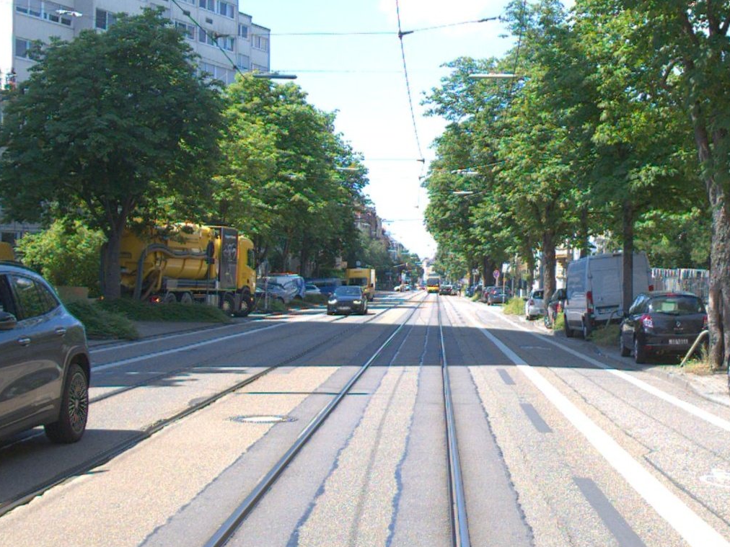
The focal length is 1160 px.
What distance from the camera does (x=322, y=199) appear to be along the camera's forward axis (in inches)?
2967

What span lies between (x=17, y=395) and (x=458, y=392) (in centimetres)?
794

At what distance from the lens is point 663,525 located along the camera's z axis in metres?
7.39

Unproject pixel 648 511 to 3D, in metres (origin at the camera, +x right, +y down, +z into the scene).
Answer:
(1.94, 1.56, 7.87)

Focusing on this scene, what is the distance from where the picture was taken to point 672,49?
1880cm

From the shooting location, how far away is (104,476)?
30.3 ft

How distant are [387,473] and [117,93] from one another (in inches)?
1329

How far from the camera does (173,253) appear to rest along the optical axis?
1853 inches

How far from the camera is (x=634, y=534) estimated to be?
23.3 ft

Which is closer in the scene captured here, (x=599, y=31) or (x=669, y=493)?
(x=669, y=493)

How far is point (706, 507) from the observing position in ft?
26.3

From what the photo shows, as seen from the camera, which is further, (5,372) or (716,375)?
(716,375)

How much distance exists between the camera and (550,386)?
17499mm

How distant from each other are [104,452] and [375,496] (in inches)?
128

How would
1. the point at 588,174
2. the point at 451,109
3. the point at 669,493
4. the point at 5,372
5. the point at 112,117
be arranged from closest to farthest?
the point at 669,493, the point at 5,372, the point at 588,174, the point at 112,117, the point at 451,109

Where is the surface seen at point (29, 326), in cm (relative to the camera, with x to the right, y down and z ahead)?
(-280, 42, 1008)

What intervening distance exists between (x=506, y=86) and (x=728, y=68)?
99.3 ft

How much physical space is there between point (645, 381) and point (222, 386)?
7195 millimetres

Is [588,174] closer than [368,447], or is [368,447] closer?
[368,447]

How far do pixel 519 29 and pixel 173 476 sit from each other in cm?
4325

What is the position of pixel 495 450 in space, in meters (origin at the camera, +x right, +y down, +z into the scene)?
(1.21, 1.56, 10.70)

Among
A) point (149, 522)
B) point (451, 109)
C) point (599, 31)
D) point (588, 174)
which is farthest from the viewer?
point (451, 109)

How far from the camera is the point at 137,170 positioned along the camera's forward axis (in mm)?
42071
